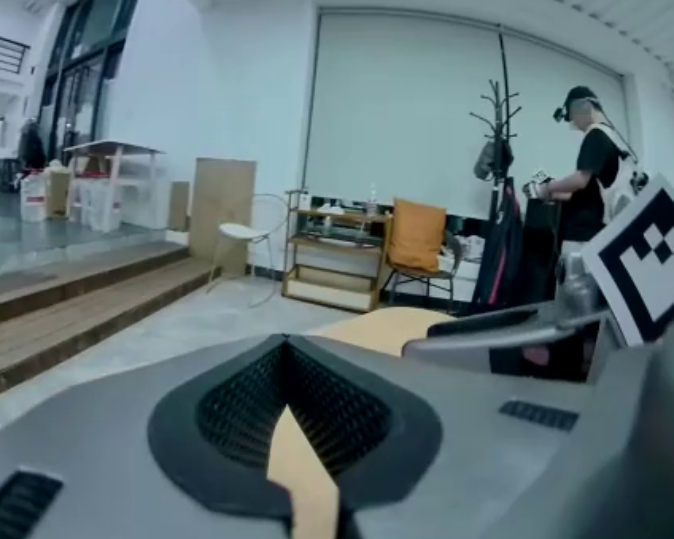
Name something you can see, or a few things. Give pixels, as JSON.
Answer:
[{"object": "table stand wooden steps", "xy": [48, 298]}, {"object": "shelf", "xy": [339, 256]}]

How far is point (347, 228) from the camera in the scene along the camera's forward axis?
205.7 centimetres

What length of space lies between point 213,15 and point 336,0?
1.222 metres

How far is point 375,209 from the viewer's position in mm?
1515

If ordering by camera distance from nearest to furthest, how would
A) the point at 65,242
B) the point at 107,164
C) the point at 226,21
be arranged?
the point at 65,242 → the point at 226,21 → the point at 107,164

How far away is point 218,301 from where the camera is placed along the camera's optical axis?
147.3 cm

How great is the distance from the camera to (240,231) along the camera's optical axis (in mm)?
1542

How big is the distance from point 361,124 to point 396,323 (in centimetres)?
171.4

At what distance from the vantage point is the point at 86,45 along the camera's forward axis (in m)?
1.437

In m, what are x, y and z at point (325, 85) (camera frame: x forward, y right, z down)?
(1.689, -0.037, -1.563)

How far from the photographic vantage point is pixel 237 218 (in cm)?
184.5

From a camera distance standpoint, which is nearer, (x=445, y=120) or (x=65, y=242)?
(x=65, y=242)

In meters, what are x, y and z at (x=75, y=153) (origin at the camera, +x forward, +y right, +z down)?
(1.296, -2.529, -1.028)

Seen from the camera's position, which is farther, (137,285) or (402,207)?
(402,207)

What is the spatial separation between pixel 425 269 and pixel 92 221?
8.488 feet

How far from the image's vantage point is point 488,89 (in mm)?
1610

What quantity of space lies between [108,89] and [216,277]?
128.80 inches

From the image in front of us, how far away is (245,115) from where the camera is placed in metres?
1.621
